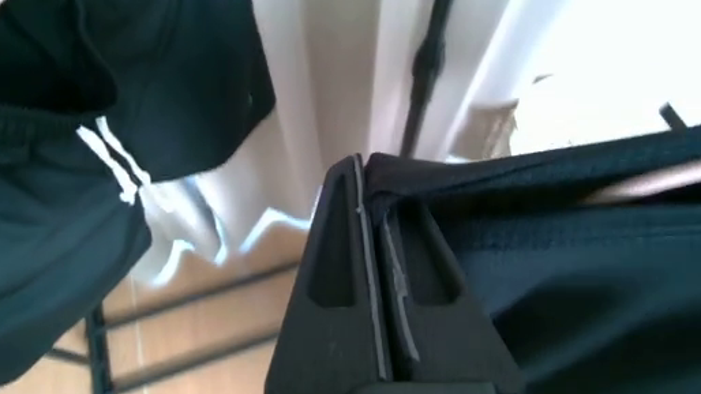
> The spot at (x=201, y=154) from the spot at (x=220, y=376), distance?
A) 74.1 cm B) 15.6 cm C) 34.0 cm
A
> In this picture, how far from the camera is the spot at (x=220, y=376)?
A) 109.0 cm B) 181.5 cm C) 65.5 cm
A
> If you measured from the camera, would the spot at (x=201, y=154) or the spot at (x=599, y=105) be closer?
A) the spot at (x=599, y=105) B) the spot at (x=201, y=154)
B
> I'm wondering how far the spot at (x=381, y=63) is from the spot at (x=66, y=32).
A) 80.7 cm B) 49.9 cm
B
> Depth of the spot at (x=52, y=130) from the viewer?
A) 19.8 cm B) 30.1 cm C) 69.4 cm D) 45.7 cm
B
